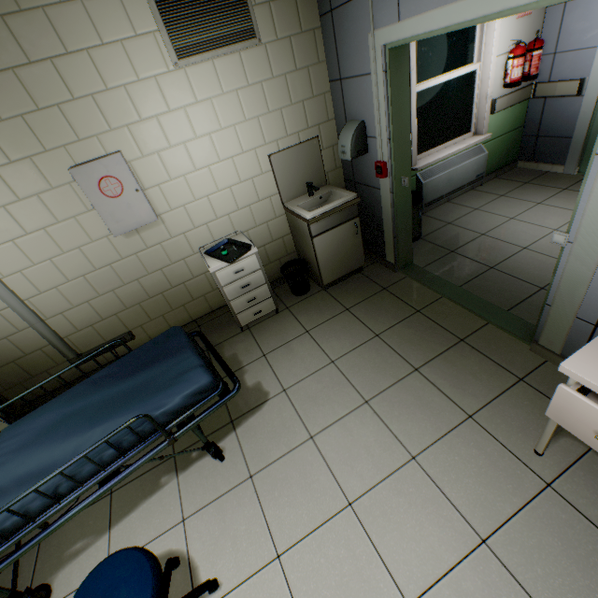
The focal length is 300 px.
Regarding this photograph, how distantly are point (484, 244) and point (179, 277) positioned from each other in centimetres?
350

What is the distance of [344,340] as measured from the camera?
2883 millimetres

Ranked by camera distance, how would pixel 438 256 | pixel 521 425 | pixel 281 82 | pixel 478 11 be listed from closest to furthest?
1. pixel 478 11
2. pixel 521 425
3. pixel 281 82
4. pixel 438 256

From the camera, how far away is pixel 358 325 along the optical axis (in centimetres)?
299

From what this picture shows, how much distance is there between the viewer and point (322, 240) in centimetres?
317

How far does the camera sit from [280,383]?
2.67 metres

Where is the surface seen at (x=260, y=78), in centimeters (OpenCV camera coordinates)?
(-35, -202, 273)

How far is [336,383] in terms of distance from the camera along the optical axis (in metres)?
2.53

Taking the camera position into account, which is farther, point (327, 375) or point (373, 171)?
point (373, 171)

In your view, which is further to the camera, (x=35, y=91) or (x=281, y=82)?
(x=281, y=82)

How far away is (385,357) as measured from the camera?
8.58 ft

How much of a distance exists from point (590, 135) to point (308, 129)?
3784mm

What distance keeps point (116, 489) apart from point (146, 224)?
217 cm

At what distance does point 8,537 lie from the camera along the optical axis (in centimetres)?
141

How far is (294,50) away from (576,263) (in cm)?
284

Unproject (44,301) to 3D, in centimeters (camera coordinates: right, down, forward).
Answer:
(-239, 2, 280)

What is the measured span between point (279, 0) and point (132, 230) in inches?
91.9

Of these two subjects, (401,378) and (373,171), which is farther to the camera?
(373,171)

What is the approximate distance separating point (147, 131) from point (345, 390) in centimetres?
275

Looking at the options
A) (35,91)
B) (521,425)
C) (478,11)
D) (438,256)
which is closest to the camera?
(478,11)

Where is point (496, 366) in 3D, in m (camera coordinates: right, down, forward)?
(1.52, 0.52, 2.29)

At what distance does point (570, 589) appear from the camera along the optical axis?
1374 mm

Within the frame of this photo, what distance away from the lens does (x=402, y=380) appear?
2400mm
